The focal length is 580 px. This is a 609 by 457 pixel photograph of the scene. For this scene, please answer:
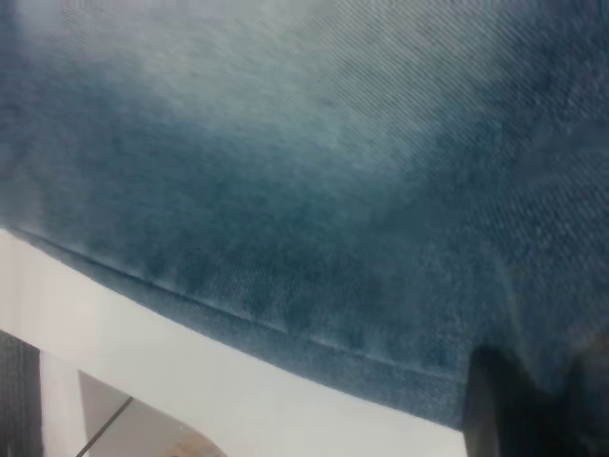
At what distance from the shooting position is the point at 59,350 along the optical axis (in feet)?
0.95

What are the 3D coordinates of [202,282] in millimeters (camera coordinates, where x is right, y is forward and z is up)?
(-36, 215, -18)

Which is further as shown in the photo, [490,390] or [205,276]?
[205,276]

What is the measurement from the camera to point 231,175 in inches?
7.93

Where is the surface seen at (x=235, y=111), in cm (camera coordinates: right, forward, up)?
(-2.1, 19.2, 4.0)

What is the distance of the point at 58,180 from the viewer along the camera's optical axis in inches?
9.76

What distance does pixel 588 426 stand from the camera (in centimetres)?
11.1

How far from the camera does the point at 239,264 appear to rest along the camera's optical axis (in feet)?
0.68

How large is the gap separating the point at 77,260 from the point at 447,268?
0.538 feet

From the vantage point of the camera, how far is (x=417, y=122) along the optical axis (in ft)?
0.53

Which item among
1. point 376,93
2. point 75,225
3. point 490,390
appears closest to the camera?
point 490,390

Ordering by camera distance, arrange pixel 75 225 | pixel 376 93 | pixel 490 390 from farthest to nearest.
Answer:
pixel 75 225 → pixel 376 93 → pixel 490 390

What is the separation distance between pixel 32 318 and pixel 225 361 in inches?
5.10

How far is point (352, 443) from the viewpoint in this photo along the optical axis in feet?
0.66

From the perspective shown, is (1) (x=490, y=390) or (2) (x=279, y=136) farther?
(2) (x=279, y=136)

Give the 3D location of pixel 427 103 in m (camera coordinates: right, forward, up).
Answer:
(0.035, 0.159, 0.036)

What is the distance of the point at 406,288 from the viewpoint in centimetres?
17.4

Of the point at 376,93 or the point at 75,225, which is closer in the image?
the point at 376,93

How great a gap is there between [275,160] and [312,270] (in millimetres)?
39

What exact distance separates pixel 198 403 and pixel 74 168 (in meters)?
0.11

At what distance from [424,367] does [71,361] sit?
0.19 m

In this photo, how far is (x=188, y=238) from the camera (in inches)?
8.58

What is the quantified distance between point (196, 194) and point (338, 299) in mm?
66
